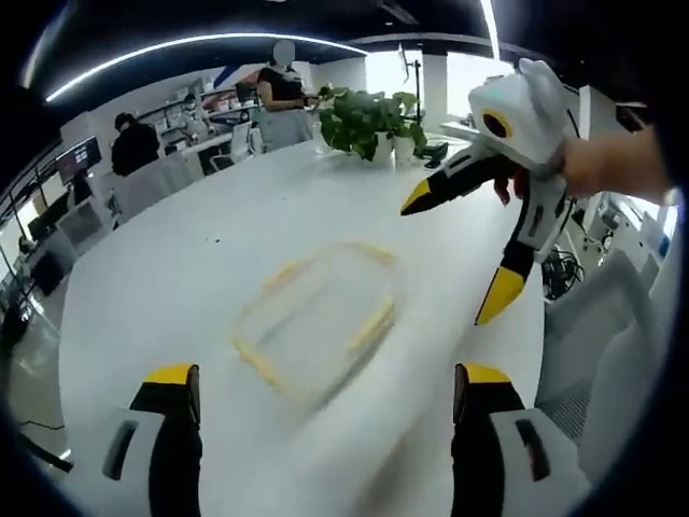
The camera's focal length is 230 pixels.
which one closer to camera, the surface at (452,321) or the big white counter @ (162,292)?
The nearer one is the surface at (452,321).
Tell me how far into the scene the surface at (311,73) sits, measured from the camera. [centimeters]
478.4 cm or so.
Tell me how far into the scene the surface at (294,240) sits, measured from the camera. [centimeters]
Its depth is about 40.4 cm.
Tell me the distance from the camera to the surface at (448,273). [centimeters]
32.2 cm, roughly.
